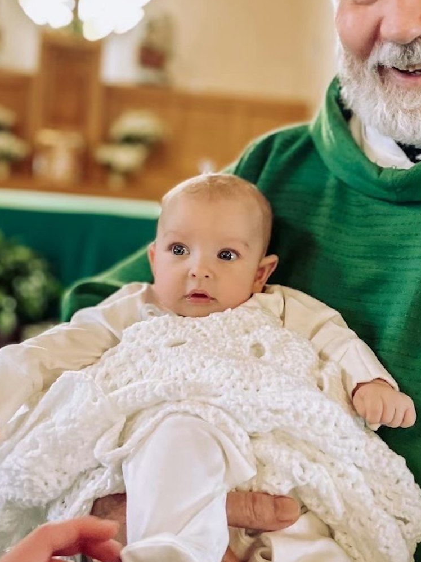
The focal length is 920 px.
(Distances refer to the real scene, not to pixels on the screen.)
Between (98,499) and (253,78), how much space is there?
769 cm

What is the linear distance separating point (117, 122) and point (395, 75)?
664 centimetres

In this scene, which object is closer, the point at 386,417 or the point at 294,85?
the point at 386,417

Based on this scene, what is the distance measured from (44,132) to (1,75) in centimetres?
71

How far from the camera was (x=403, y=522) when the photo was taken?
1348mm

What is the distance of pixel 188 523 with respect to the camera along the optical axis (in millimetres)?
1153

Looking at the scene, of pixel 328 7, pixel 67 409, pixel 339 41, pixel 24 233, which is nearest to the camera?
pixel 67 409

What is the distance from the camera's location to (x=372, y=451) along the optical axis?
53.4 inches

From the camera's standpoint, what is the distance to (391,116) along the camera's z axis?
1.56 metres

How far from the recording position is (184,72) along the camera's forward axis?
8.52 metres

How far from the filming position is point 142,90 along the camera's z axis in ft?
26.5

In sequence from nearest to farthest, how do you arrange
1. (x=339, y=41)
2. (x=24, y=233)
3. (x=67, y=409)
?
(x=67, y=409) → (x=339, y=41) → (x=24, y=233)

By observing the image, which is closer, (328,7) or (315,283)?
(315,283)

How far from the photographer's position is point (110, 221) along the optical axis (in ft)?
14.2

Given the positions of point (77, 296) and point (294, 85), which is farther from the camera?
point (294, 85)

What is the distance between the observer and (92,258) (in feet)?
14.2

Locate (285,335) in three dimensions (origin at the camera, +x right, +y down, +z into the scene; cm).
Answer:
(12, 8, 144)

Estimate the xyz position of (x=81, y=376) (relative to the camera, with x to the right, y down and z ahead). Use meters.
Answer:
(-0.19, 0.14, 1.37)

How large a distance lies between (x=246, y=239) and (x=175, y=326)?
0.72ft

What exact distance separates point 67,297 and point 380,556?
82 centimetres

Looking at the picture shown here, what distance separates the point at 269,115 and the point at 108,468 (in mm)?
7248

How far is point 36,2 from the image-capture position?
821 cm

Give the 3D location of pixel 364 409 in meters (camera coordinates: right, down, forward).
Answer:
(0.23, 0.19, 1.38)
